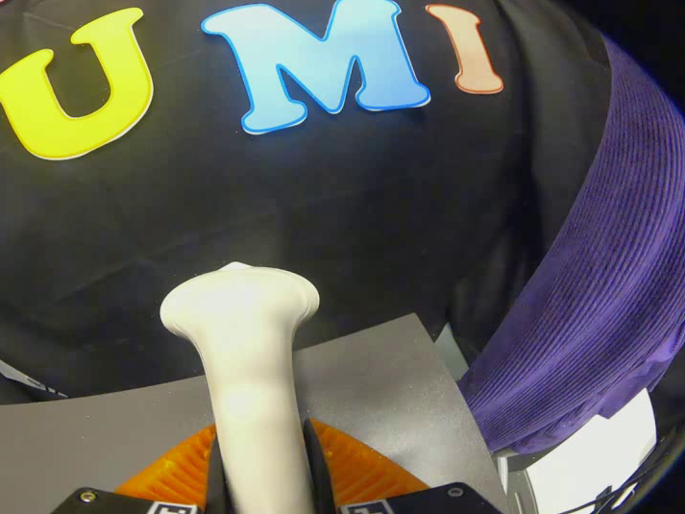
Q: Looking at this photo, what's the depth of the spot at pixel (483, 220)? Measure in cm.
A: 92.3
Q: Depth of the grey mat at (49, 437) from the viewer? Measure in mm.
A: 118
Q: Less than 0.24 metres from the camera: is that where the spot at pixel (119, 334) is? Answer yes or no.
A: No
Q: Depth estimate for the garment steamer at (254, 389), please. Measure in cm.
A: 11.7
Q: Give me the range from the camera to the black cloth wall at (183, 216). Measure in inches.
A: 21.1
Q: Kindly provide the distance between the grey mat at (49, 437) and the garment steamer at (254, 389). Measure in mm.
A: 199
